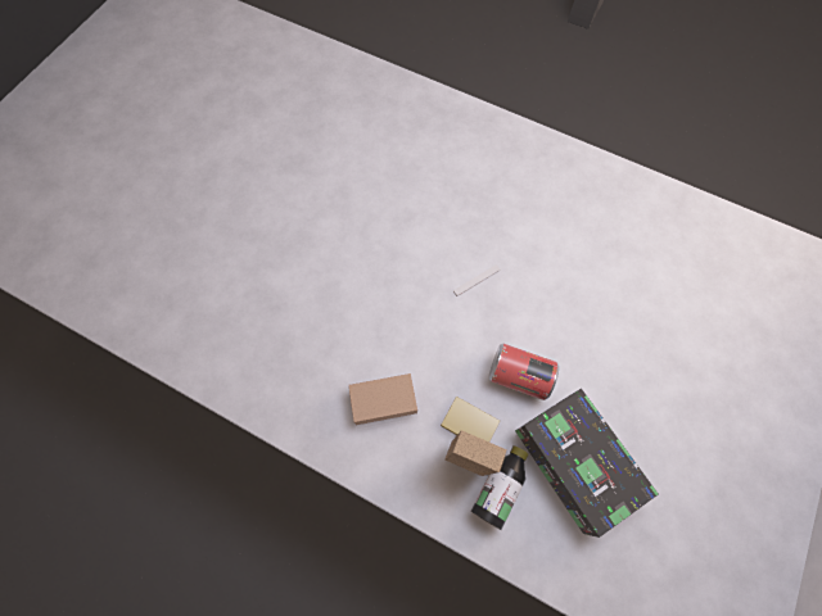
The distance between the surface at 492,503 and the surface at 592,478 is 167 mm.
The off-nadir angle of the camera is 21°.
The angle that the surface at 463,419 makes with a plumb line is 90°.
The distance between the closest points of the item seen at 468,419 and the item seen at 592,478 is 32 mm.
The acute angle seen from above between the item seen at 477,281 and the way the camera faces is 56°.
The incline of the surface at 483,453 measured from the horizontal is 0°.
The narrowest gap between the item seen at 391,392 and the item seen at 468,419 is 48 mm.
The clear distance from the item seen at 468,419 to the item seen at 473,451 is 7 mm.
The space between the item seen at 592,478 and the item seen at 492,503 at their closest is 10 mm.
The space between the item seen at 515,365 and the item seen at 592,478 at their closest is 15 mm.
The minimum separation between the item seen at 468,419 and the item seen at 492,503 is 26 mm.
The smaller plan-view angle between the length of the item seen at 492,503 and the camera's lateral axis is 59°.
